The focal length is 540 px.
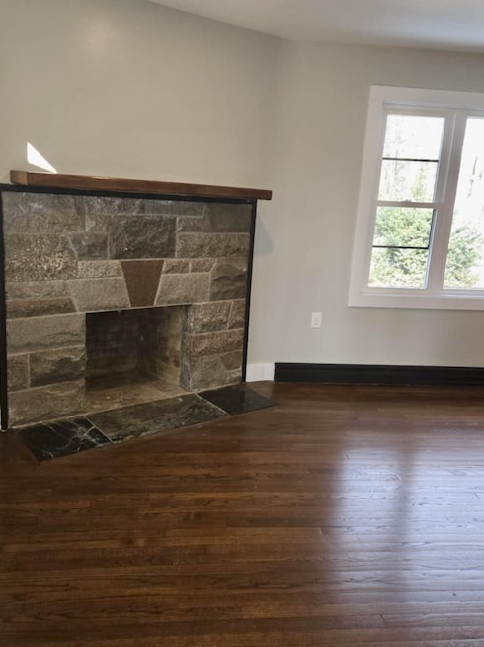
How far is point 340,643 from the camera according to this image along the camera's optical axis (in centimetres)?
166

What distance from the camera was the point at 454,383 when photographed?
167 inches

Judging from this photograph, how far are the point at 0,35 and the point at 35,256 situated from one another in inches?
41.7

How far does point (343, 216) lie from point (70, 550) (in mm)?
2829

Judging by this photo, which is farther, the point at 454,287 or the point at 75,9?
the point at 454,287

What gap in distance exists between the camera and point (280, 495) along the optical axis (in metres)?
2.48

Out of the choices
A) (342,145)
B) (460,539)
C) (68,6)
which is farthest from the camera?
(342,145)

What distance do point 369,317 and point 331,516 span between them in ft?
6.62

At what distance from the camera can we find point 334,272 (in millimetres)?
3954

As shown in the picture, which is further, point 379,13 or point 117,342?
point 117,342

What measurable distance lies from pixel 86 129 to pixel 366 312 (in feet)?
7.62

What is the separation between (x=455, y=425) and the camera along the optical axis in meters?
3.45

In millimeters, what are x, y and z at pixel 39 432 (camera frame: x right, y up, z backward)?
(-1103, -593, -2894)

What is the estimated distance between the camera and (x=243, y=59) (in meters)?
3.40

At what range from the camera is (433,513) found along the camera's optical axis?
7.95 feet

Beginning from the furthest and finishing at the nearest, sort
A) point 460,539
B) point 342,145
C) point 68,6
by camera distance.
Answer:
1. point 342,145
2. point 68,6
3. point 460,539

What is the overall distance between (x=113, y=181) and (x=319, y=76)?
172 centimetres

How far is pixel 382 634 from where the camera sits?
171 centimetres

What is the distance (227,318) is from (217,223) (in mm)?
658

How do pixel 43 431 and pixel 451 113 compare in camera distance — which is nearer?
pixel 43 431

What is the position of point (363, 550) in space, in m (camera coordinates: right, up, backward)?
(0.47, -0.89, -2.12)

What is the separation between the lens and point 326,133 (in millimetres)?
3733

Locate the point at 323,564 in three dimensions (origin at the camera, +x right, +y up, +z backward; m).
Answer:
(0.30, -0.90, -2.02)
